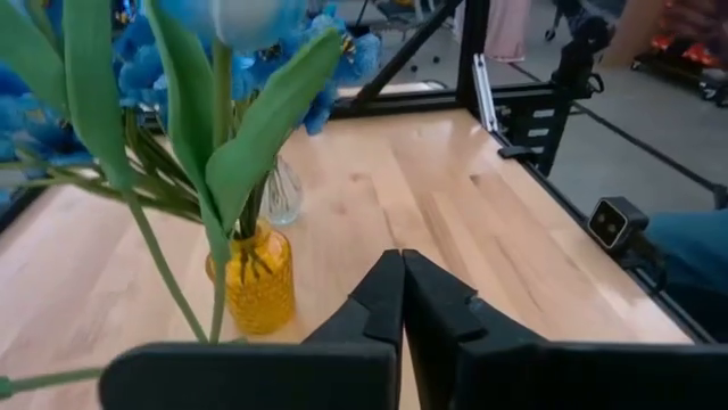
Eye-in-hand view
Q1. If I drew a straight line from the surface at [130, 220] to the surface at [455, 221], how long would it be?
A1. About 431 millimetres

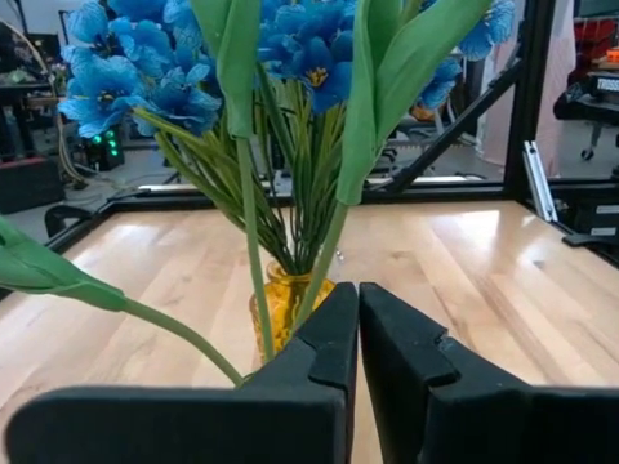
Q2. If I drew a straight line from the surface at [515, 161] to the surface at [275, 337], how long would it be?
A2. About 612 millimetres

